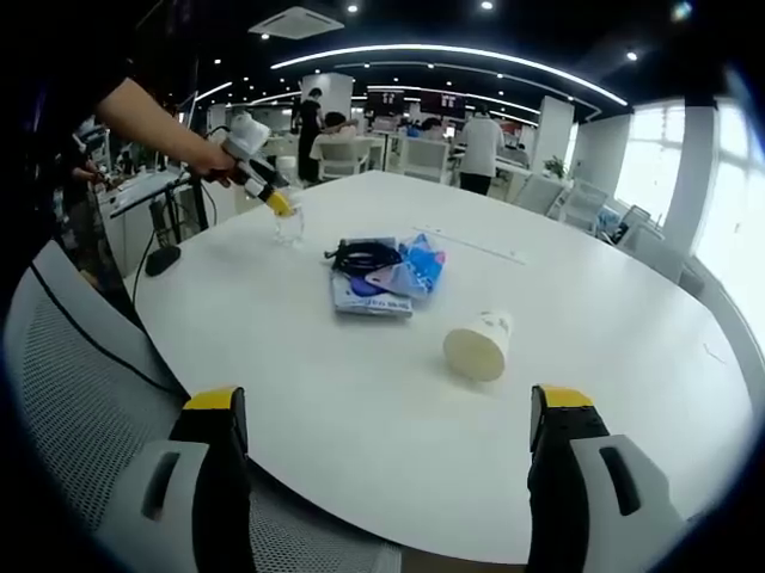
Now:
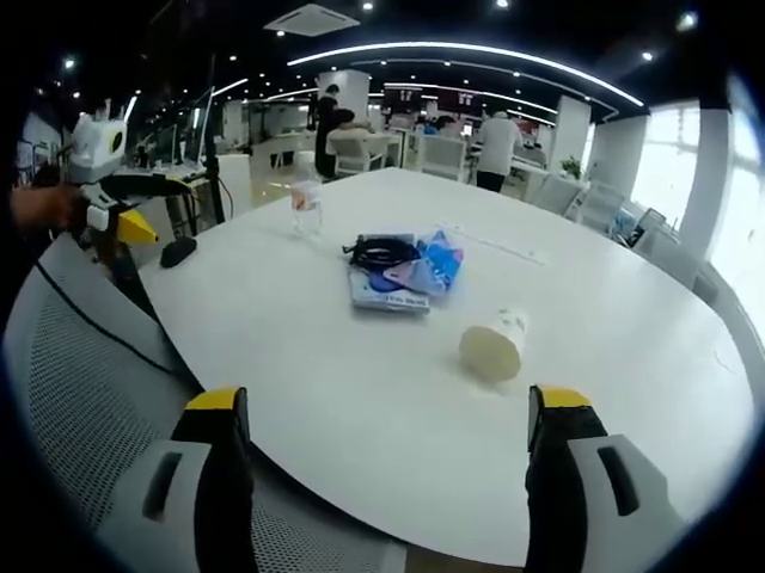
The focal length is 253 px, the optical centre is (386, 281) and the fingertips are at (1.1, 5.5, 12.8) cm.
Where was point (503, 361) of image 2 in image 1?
[487, 362]
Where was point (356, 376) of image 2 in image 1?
[341, 381]
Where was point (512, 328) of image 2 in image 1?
[496, 330]
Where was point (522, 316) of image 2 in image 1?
[506, 317]
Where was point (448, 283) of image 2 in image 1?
[430, 286]
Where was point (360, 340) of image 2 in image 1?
[343, 346]
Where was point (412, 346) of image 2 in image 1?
[396, 350]
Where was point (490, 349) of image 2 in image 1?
[474, 350]
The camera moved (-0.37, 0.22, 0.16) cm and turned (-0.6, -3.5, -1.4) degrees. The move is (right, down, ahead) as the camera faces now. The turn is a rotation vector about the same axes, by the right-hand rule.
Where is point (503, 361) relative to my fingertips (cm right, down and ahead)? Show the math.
Same point in image 1: (487, 362)
Lens distortion: too large to triangulate
Depth by eye ≈ 24.1 cm
Right of the camera ≈ 12.6 cm
Down from the camera ≈ 8.5 cm
Offset = (right, down, depth) - fingertips = (12.6, 8.5, 24.1) - (1.1, 5.5, 12.8) = (11.5, 3.0, 11.3) cm
Between the fingers? no
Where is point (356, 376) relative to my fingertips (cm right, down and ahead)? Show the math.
Same point in image 1: (341, 381)
Lens distortion: small
With the camera's turn undone = (341, 381) rotated by (0.6, 3.5, 1.4) degrees = (355, 376)
Parallax in x = 355 - 356 = -1 px, too small to triangulate
Depth by eye ≈ 25.7 cm
Right of the camera ≈ -3.2 cm
Down from the camera ≈ 10.2 cm
Offset = (right, down, depth) - fingertips = (-3.2, 10.2, 25.7) - (1.1, 5.5, 12.8) = (-4.3, 4.7, 12.9) cm
Between the fingers? no
